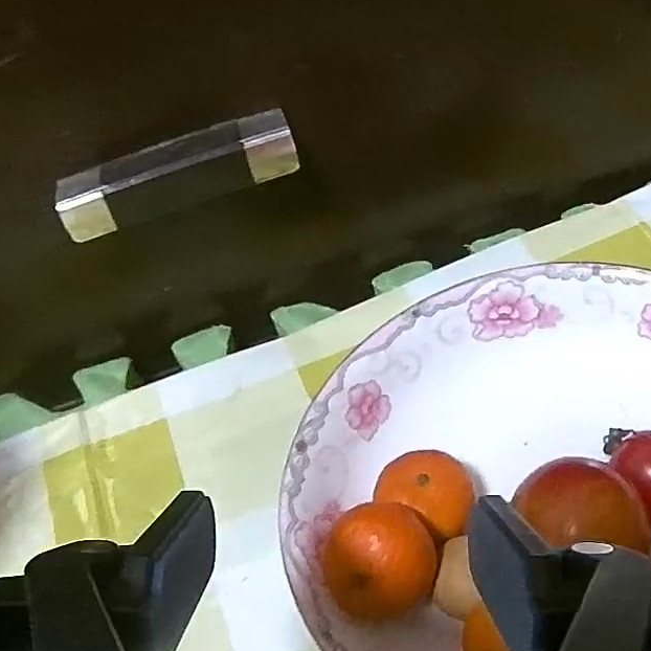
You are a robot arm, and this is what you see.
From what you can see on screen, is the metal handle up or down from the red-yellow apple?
up
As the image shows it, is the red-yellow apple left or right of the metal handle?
right
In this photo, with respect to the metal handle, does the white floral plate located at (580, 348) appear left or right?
right
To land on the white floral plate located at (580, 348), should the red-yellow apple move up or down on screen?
up
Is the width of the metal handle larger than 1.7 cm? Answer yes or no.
yes
